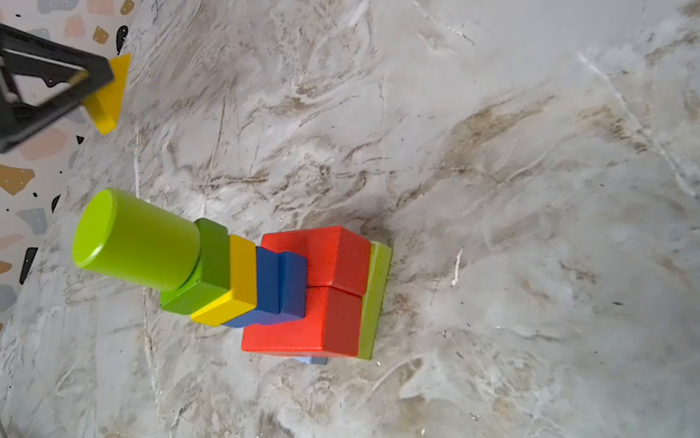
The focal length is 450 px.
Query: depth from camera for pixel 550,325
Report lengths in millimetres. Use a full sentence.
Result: The range from the camera to pixel 550,325 is 194 millimetres.
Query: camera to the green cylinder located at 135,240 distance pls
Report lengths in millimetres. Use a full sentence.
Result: Looking through the camera, the green cylinder located at 135,240 is about 166 millimetres away.
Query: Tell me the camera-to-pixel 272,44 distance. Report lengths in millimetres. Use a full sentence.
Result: Pixel 272,44 has a depth from the camera of 409 millimetres.
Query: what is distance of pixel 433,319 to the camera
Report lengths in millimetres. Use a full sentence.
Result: From the lens, pixel 433,319 is about 230 millimetres away.
